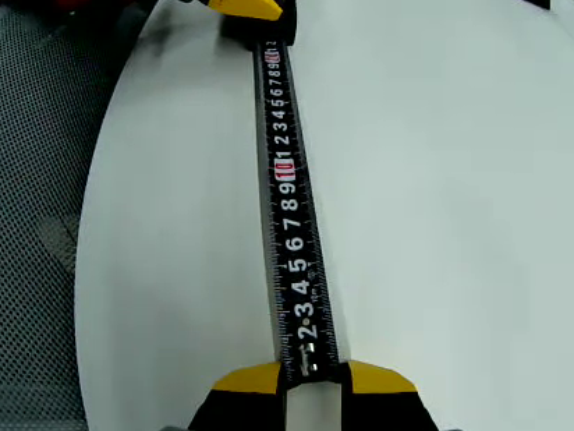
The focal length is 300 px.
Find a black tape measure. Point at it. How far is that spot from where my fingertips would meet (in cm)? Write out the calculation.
Where the fingertips would meet: pixel (323, 351), depth ≈ 12.5 cm
Black tape measure: pixel (294, 262), depth ≈ 11.9 cm
Forward = object depth - fingertip depth = 11.9 - 12.5 = -0.6 cm
Right of the fingertips ≈ -1.2 cm
Down from the fingertips ≈ -4.3 cm
Straight-line distance = √(forward² + right² + down²) = √((-0.6)² + (-1.2)² + (-4.3)²) = 4.5 cm
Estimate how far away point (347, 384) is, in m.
0.089
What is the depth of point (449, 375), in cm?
11.9
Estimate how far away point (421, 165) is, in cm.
16.1
